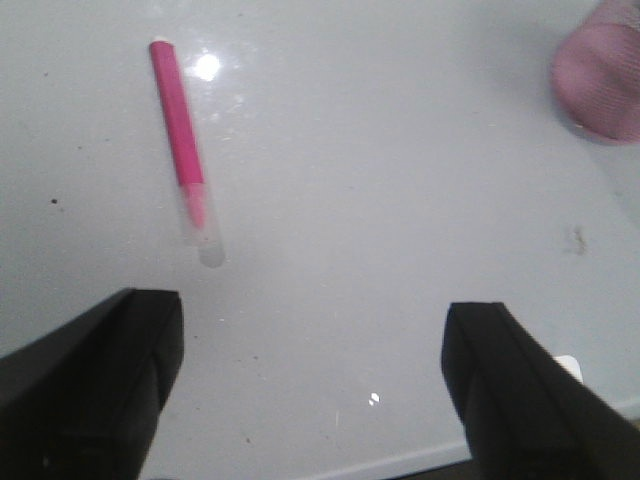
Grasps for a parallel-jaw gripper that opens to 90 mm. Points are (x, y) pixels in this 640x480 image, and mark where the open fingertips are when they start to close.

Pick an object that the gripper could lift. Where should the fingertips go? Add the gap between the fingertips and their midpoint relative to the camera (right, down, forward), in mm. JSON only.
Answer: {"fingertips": [[149, 127], [209, 113]], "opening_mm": 38, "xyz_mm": [-89, -61, 311]}

